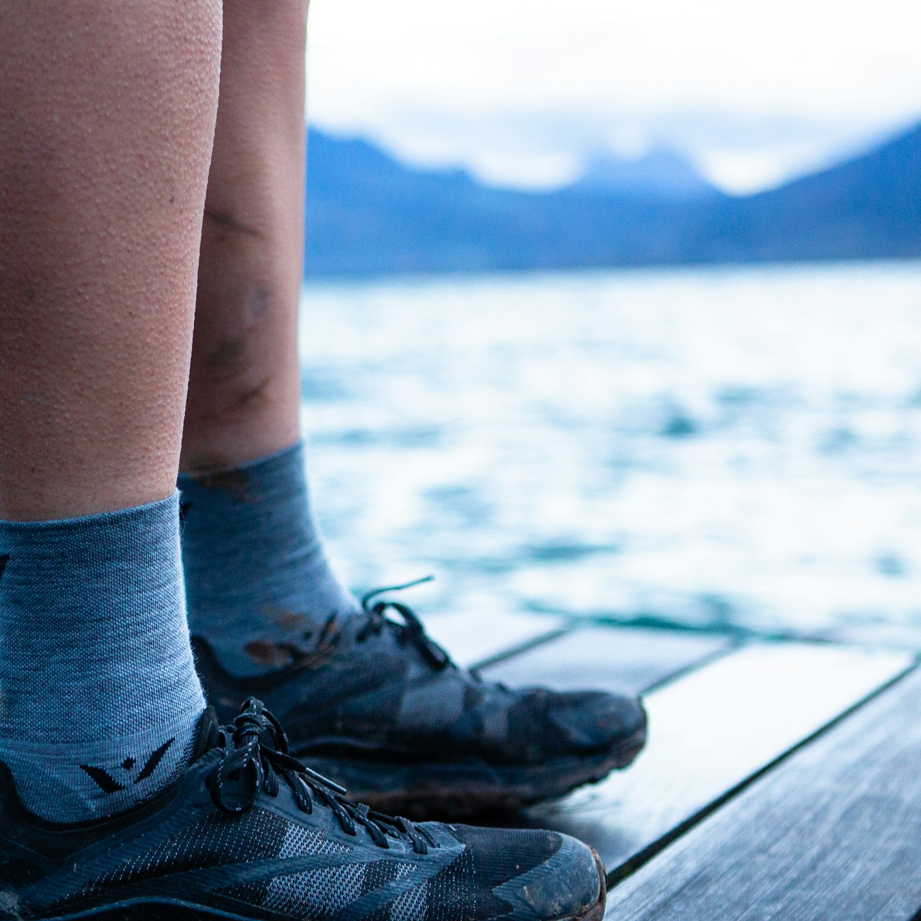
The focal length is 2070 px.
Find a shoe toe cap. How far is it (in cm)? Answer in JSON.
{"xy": [535, 872], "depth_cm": 88.5}
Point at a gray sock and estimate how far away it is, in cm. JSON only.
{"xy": [92, 659], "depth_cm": 86.1}
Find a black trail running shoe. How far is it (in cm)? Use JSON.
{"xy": [245, 889], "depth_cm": 87.2}
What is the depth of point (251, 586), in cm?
110.6
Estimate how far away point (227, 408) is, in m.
1.091
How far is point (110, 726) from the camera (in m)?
0.874
